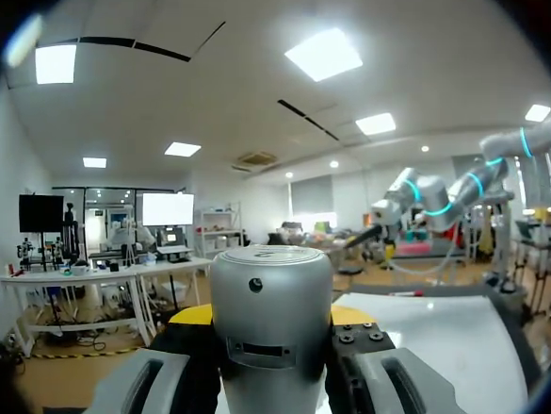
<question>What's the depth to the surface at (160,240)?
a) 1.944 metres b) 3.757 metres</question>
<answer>a</answer>
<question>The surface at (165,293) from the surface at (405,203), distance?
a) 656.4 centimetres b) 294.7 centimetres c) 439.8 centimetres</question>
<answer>b</answer>
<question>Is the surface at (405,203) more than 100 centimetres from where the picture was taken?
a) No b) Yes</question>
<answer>a</answer>
